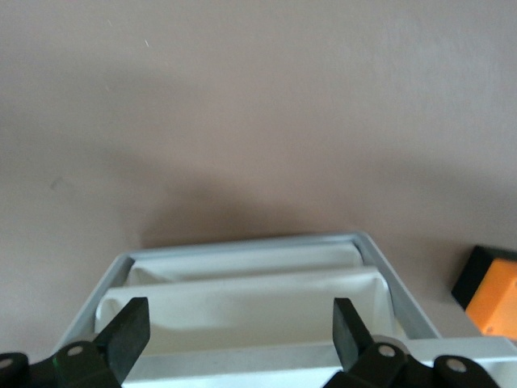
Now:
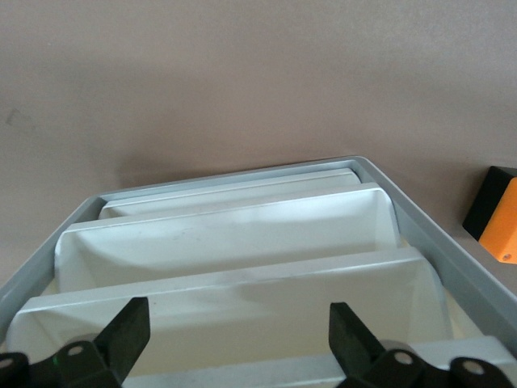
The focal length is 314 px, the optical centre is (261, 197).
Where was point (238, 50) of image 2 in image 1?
[260, 141]
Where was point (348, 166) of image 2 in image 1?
[351, 240]
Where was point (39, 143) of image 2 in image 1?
[78, 205]
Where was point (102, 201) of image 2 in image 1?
[131, 260]
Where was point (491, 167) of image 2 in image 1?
[476, 247]
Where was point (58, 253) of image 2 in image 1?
[99, 318]
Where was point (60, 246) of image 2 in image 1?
[101, 312]
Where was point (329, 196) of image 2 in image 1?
[334, 279]
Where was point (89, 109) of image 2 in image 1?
[125, 180]
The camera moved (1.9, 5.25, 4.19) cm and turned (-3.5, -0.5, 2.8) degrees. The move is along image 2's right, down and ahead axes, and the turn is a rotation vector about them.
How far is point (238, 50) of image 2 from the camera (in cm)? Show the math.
Match in image 1: (260, 141)
Lens distortion: small
Without the rotation = (260, 141) rotated by (3.5, 0.5, -2.8) degrees = (260, 121)
Parallax in y = 121 - 50 = 71 px
Pixels from centre = 121 - 197 = -76 px
Depth = (focal length × move down - pixels from centre × move ahead) / parallax = (314 × 5.25 - (-76) × 4.19) / 71 = (1648.5 - (-318.44)) / 71 = 1966.94 / 71 = 27.7 cm
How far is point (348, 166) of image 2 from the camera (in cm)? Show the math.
Match in image 1: (351, 240)
Lens distortion: small
Without the rotation = (351, 240) rotated by (3.5, 0.5, -2.8) degrees = (355, 216)
Parallax in y = 216 - 166 = 50 px
Pixels from centre = 216 - 197 = 19 px
Depth = (focal length × move down - pixels from centre × move ahead) / parallax = (314 × 5.25 - 19 × 4.19) / 50 = (1648.5 - 79.61) / 50 = 1568.89 / 50 = 31.4 cm
